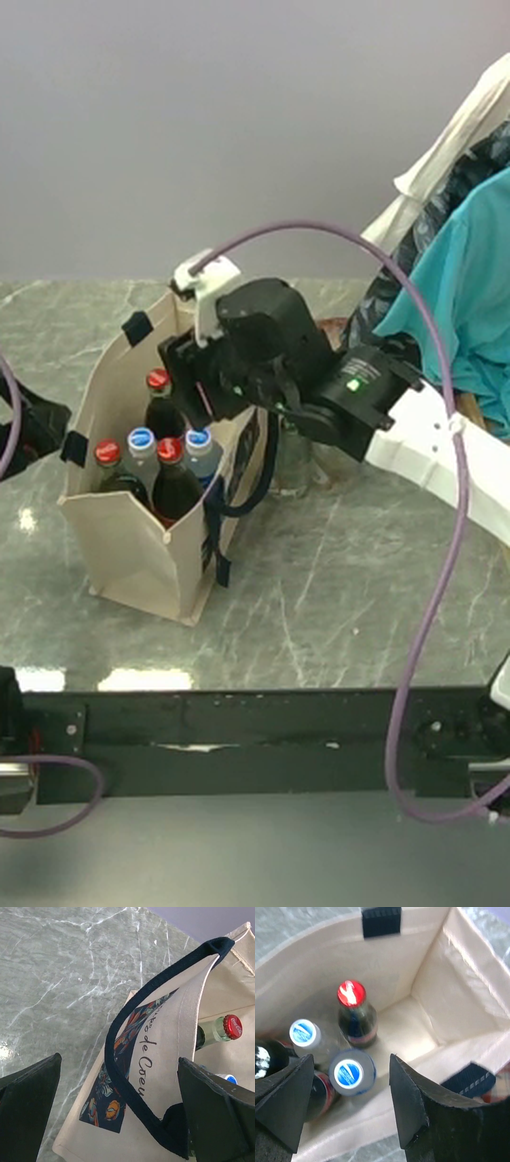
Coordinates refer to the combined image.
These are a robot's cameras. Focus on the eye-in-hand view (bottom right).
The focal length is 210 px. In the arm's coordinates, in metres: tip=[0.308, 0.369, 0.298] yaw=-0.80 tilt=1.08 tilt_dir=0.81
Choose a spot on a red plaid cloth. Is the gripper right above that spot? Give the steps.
Red plaid cloth: at (502, 1088)
Spot straight below the gripper: (358, 1064)
Offset right in the image ≈ 0.244 m
Offset up in the image ≈ -0.035 m
Image right, in the arm's axes = (cos(yaw), sin(yaw)) = (cos(-0.80), sin(-0.80)) = (0.697, -0.717)
Image up, in the arm's axes = (-sin(yaw), cos(yaw)) = (0.717, 0.697)
Move = offset right * image right + offset up * image up = 0.244 * (0.697, -0.717) + (-0.035) * (0.717, 0.697) = (0.145, -0.199) m
New position = tip + move = (0.308, 0.369) + (0.145, -0.199) = (0.453, 0.170) m
Length of the move = sqrt(0.145^2 + (-0.199)^2) = 0.246 m
Lined up (within 0.02 m)? 0.246 >= 0.02, so no
